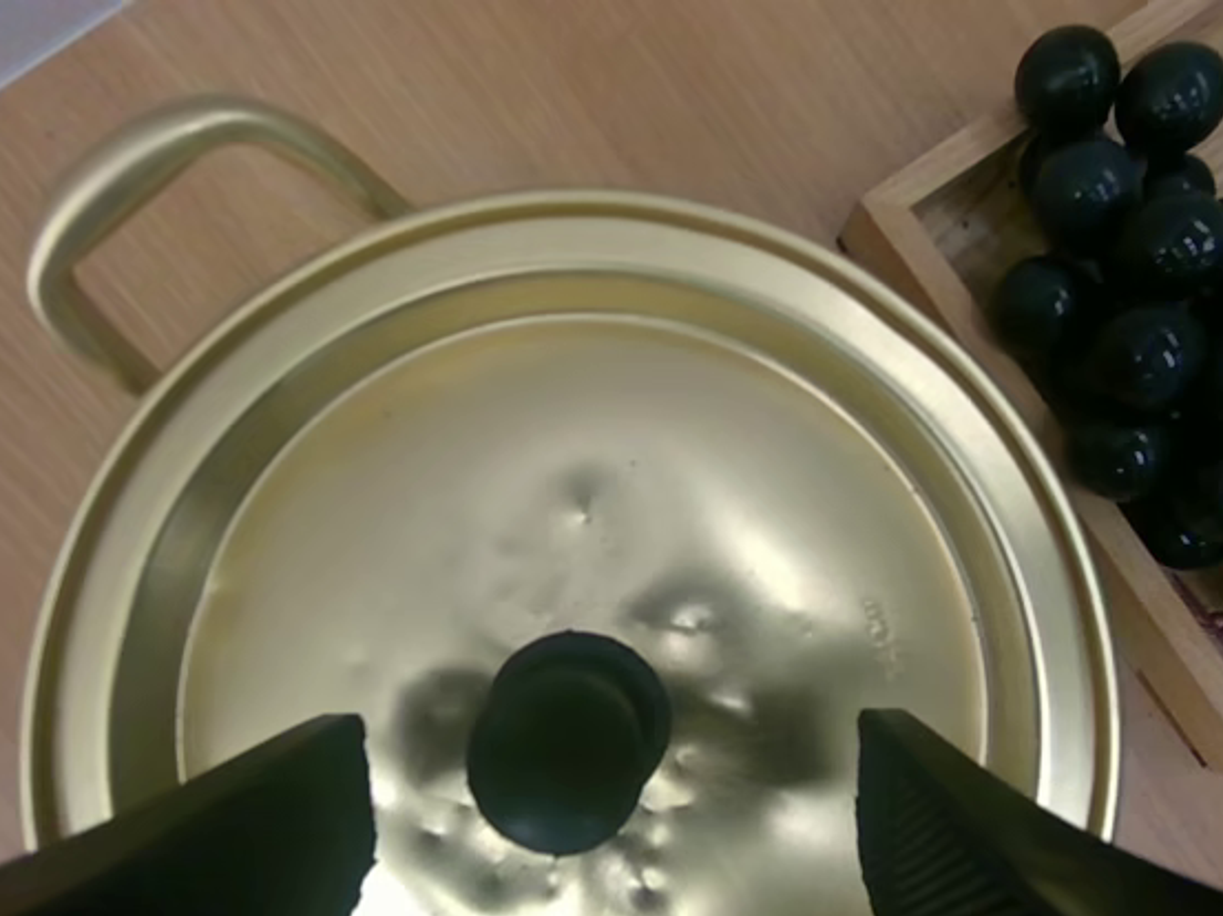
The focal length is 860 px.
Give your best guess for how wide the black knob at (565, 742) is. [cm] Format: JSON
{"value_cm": 2.4}
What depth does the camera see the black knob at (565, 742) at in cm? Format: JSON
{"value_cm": 10.9}
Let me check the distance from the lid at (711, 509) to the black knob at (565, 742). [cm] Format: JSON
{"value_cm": 4.6}
